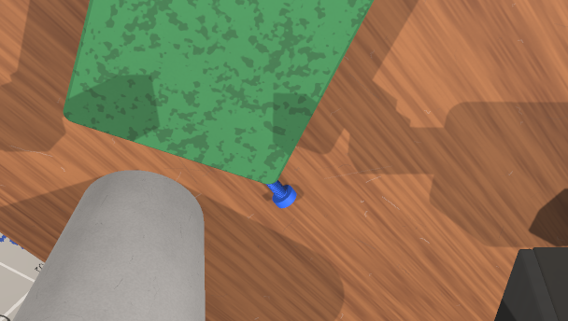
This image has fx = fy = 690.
As the crow flies, the sponge at x=217, y=54 to the spot at x=196, y=319 is four inches.
As the crow flies, the bolt at x=282, y=194 to the spot at x=537, y=138 is four inches.
As the crow flies, the cup at x=111, y=307 to the spot at x=556, y=207 is seven inches.
